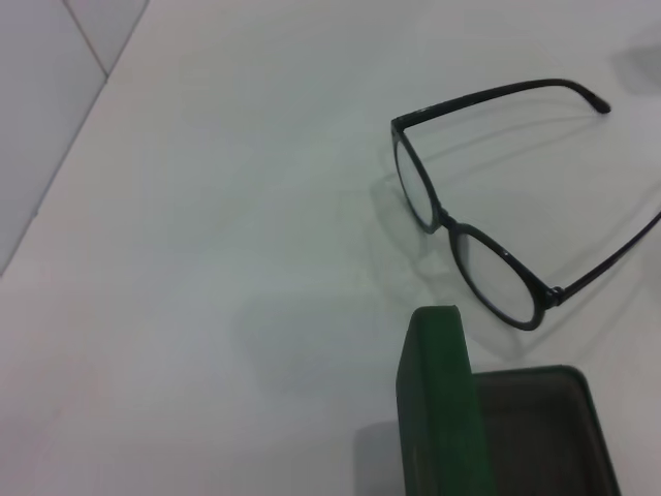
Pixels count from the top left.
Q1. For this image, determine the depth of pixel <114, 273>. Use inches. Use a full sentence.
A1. Seen from the camera, pixel <114, 273> lies at a depth of 15 inches.

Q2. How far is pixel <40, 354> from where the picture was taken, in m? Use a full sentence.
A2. From the viewpoint of this photo, pixel <40, 354> is 0.37 metres away.

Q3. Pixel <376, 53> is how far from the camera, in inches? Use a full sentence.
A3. Seen from the camera, pixel <376, 53> lies at a depth of 18 inches.

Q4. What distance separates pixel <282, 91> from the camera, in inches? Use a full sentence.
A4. From the lens, pixel <282, 91> is about 18 inches away.

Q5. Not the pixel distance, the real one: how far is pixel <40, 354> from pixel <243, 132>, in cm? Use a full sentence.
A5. Taking depth into account, pixel <40, 354> and pixel <243, 132> are 20 centimetres apart.

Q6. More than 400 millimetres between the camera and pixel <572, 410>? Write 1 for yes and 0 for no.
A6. 0

